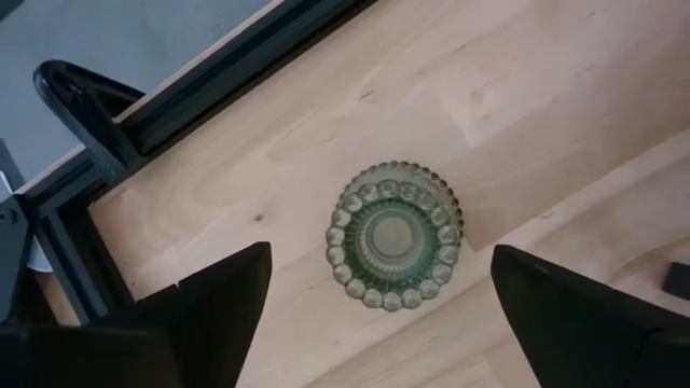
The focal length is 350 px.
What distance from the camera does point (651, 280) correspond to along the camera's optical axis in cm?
17.0

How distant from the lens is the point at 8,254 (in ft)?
0.66

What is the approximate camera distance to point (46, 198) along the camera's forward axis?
20.4cm

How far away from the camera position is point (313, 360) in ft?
0.64

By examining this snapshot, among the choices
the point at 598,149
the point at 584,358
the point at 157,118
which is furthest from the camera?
the point at 157,118

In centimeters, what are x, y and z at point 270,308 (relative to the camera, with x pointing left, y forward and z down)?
(4.5, 20.1, 6.4)

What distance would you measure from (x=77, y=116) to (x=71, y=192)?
0.05 metres

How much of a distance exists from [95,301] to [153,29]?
1.25m

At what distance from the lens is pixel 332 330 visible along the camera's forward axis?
7.67 inches

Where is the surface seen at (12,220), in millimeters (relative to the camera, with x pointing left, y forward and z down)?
(194, 200, 13)

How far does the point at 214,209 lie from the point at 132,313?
15.1 cm

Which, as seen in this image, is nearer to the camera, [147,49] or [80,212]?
[80,212]

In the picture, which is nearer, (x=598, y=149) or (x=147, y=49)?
(x=598, y=149)

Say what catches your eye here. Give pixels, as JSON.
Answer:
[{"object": "olive-green glass holder", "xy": [394, 234]}]

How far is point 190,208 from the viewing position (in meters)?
0.21

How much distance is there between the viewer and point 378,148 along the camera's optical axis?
19.2 centimetres

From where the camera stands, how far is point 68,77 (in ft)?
0.65

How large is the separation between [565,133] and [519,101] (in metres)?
0.03
